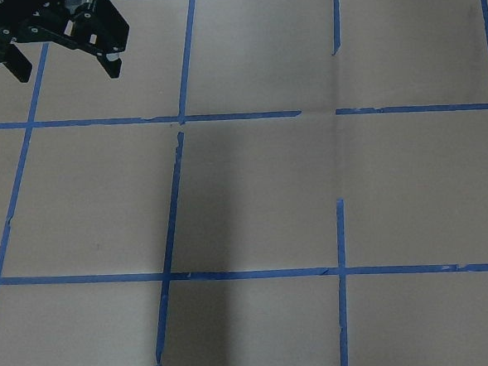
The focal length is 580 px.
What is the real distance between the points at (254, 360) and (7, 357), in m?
0.33
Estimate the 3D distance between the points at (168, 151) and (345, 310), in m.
0.35
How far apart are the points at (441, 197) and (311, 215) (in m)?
0.19
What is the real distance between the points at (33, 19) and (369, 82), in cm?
52.1
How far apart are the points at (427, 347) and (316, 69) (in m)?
0.44
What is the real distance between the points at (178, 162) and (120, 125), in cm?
11.8
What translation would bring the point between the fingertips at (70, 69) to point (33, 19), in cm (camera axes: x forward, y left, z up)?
-8.8, -0.7, 3.5
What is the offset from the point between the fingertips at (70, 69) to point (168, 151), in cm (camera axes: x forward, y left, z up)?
29.6, -1.7, -9.7
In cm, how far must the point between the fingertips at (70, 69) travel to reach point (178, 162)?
31.4
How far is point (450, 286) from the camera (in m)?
0.77
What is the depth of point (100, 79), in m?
0.94
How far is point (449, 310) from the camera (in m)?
0.76
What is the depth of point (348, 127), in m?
0.87
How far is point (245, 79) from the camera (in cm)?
91.6
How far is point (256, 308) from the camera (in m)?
0.77
